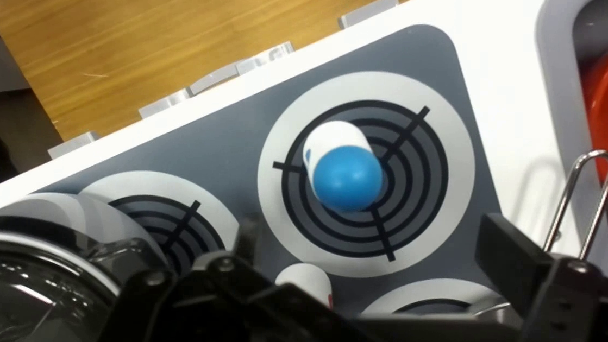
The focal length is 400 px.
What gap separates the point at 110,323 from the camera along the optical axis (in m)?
0.09

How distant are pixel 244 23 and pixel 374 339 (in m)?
0.67

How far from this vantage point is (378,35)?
0.20 metres

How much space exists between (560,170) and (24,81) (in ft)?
3.30

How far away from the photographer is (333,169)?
16.0cm

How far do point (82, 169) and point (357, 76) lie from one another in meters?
0.16

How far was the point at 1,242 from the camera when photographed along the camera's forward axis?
0.16 m

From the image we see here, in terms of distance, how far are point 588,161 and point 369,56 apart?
126 mm

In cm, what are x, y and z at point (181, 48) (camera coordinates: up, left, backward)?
(21.3, 21.1, -69.1)

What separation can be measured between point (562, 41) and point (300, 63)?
12.6 centimetres

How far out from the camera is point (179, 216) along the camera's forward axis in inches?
8.89

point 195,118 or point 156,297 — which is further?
point 195,118

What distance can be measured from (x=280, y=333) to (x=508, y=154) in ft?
0.58

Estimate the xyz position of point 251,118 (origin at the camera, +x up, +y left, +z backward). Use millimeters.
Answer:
(27, 27, -209)

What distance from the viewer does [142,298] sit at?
9.8cm

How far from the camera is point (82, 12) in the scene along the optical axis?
2.210 feet

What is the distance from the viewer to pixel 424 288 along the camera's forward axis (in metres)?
0.24

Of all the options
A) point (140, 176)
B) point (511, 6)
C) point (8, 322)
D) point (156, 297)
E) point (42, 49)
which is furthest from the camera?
point (42, 49)

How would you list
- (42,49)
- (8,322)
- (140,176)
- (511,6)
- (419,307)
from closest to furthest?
(8,322) → (511,6) → (140,176) → (419,307) → (42,49)

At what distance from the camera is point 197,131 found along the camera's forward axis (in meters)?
0.21

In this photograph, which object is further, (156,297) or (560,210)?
(560,210)

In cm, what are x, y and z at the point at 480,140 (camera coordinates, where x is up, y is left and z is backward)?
(1.6, -9.2, -21.1)
